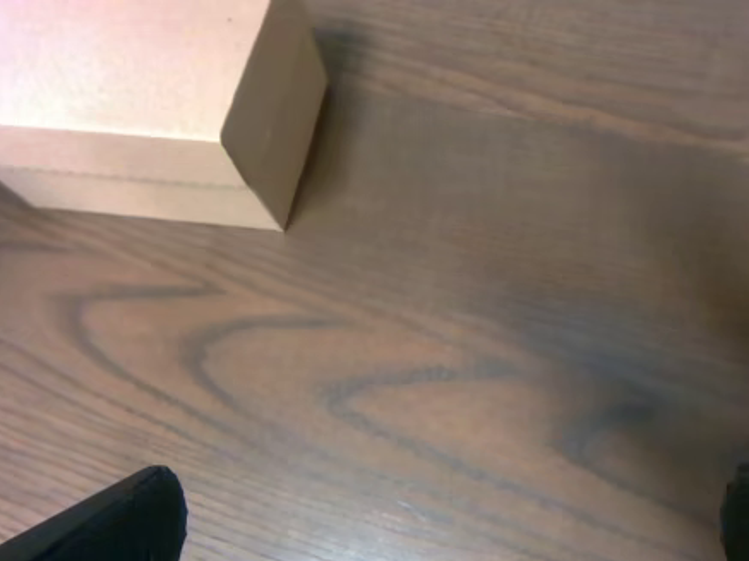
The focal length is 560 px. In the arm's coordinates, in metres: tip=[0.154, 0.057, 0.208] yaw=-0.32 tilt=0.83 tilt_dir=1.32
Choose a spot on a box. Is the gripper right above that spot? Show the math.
Box: pixel (131, 105)
Where the gripper would land: (479, 533)
Offset right in the picture ≈ -0.175 m
Offset up in the picture ≈ 0.203 m
Picture right, in the arm's axes = (cos(yaw), sin(yaw)) = (cos(-0.32), sin(-0.32)) = (0.949, -0.315)
Picture up, in the arm's axes = (-sin(yaw), cos(yaw)) = (0.315, 0.949)
Move = offset right × picture right + offset up × picture up = -0.175 × (0.949, -0.315) + 0.203 × (0.315, 0.949) = (-0.102, 0.248) m
Goal = tip + move = (0.154, 0.057) + (-0.102, 0.248) = (0.052, 0.305) m
Distance to move = √((-0.102)² + 0.248²) = 0.268 m
Lined up (within 0.02 m)? 0.268 ≥ 0.02, so no
